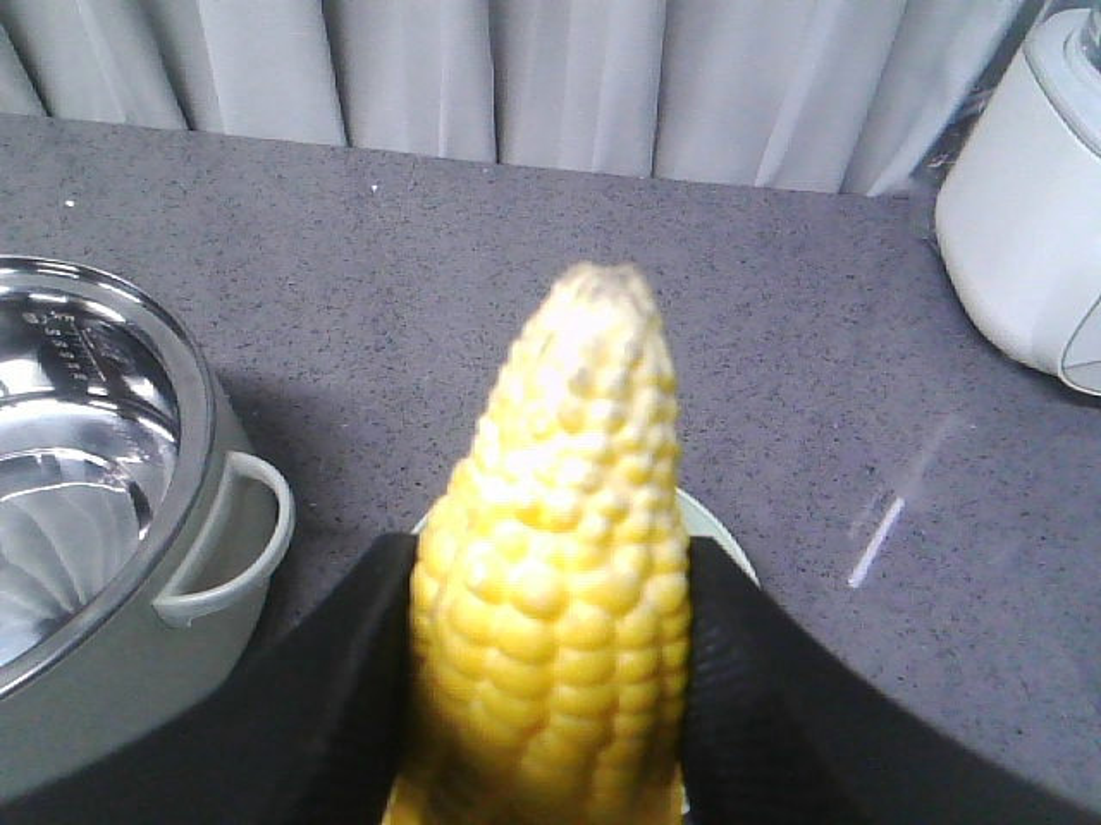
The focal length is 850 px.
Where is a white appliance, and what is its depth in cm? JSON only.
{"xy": [1019, 205], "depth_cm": 53.2}
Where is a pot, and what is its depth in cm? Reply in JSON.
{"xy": [166, 597], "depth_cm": 32.9}
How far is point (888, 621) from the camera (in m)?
0.465
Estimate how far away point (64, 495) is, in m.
0.465
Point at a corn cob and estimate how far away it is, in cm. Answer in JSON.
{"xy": [547, 617], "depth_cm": 9.5}
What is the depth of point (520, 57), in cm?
65.3
